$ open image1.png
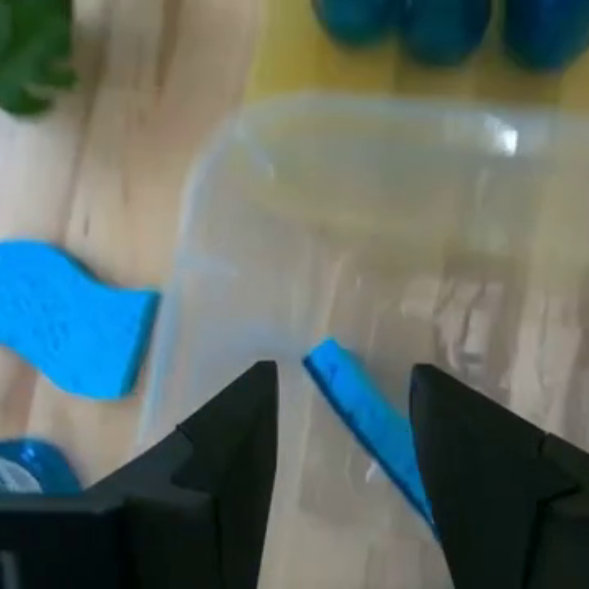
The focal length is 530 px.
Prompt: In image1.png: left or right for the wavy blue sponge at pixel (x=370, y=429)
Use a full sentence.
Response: In the photo, the wavy blue sponge at pixel (x=370, y=429) is found to the right of the gripper.

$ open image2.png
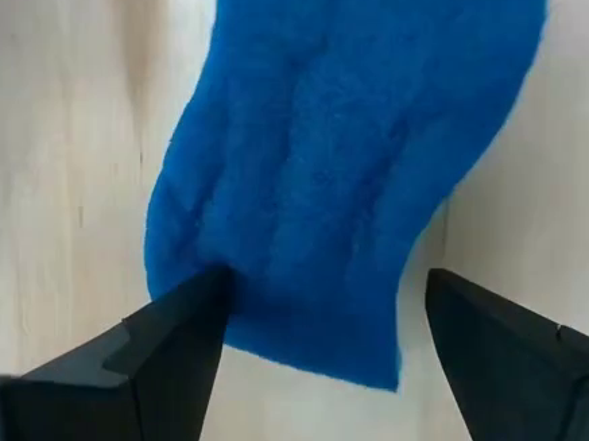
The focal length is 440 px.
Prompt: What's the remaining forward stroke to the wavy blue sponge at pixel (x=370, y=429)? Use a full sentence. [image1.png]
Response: The approach-axis offset between the TCP and the wavy blue sponge at pixel (x=370, y=429) is 3 inches.

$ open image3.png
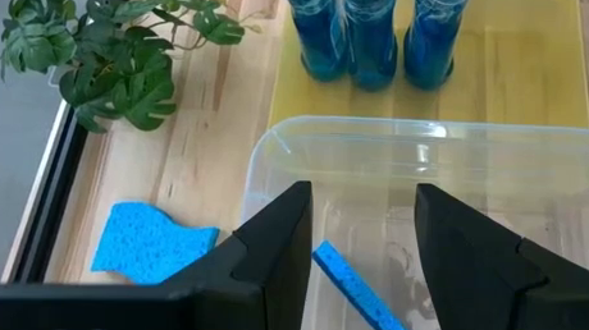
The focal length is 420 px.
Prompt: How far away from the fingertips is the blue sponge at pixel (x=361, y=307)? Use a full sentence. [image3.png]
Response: The straight-line distance between the gripper tips and the blue sponge at pixel (x=361, y=307) is 8 inches.

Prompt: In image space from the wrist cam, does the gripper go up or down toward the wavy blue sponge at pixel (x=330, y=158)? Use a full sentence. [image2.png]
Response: In image space, the end effector points at the wavy blue sponge at pixel (x=330, y=158) after moving up.

